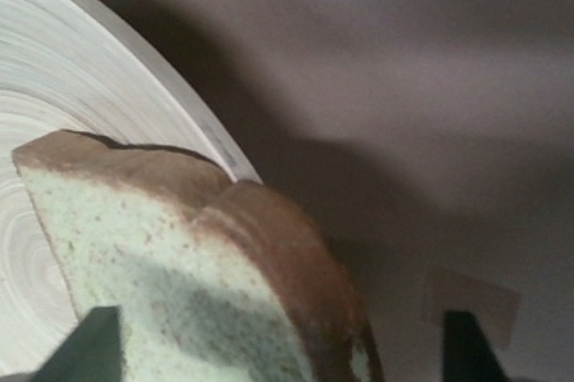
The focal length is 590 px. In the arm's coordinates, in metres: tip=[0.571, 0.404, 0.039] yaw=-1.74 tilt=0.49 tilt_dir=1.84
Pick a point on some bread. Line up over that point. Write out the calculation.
Bread: at (250, 355)
Where the gripper would land: (287, 329)
Error right in the image ≈ 0.000 m
Error up in the image ≈ 0.006 m, after correcting for the viewing angle (in raw pixels, the point is below the landing spot)
Image right, in the arm's axes = (cos(yaw), sin(yaw)) = (cos(-1.74), sin(-1.74)) = (-0.168, -0.986)
Image up, in the arm's axes = (-sin(yaw), cos(yaw)) = (0.986, -0.168)
Move = error right · image right + error up · image up = 0.000 · (-0.168, -0.986) + 0.006 · (0.986, -0.168) = (0.006, -0.001) m
Target = tip + move = (0.571, 0.404) + (0.006, -0.001) = (0.577, 0.403) m
Length of the move = √(0.006² + (-0.001)²) = 0.006 m
Lined up before moving (within 0.02 m)? 0.006 < 0.02, so yes
